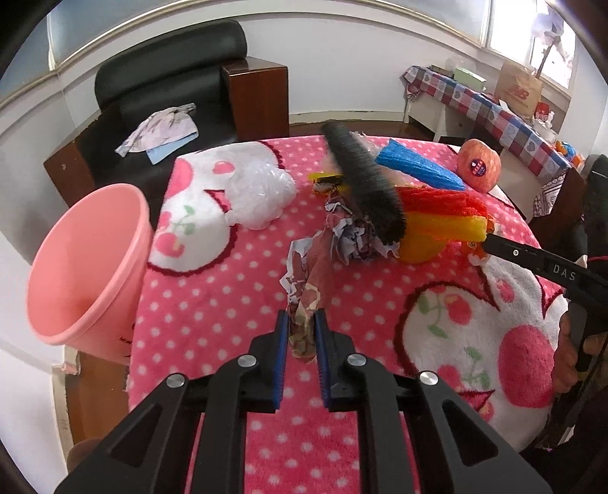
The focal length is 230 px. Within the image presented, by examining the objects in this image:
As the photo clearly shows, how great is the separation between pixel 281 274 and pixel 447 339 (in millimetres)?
153

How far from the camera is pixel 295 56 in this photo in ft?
3.337

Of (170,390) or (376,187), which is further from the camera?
(376,187)

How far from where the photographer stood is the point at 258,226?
8.44 inches

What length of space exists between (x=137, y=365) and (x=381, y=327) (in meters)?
0.197

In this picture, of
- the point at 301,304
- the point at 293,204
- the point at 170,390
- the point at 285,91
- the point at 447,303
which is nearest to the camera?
the point at 170,390

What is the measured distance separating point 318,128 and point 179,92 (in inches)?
36.39

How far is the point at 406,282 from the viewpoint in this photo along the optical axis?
0.193 m

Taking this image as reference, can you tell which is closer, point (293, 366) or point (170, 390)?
point (170, 390)

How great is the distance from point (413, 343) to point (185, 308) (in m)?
0.186

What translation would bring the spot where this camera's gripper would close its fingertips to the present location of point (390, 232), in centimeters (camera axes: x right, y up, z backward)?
(5.7, 5.1, -1.1)

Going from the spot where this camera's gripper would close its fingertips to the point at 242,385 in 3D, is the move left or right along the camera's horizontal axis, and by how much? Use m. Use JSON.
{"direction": "left", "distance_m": 0.019}

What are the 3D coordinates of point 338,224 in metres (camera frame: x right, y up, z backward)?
(0.027, 0.026, -0.178)

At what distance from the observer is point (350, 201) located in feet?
0.618

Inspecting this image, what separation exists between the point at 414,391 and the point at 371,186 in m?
0.119

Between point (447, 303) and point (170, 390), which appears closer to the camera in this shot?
point (170, 390)

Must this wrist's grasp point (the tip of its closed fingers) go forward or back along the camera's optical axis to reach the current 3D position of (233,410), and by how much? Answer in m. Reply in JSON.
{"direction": "back", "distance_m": 0.078}

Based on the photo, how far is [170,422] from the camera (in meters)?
0.044

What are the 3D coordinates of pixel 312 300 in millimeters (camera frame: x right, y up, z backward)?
(6, -23, -128)

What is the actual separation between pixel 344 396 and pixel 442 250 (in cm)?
20.7

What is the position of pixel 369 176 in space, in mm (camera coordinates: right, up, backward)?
(44, 53, -143)

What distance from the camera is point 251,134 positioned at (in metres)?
0.680

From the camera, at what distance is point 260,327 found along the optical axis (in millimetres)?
170

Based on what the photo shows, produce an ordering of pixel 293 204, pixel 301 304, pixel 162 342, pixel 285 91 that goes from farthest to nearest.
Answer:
pixel 285 91 → pixel 293 204 → pixel 162 342 → pixel 301 304

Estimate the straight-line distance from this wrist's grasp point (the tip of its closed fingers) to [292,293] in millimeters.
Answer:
16

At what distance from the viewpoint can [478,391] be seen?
0.420ft

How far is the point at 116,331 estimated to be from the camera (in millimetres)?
172
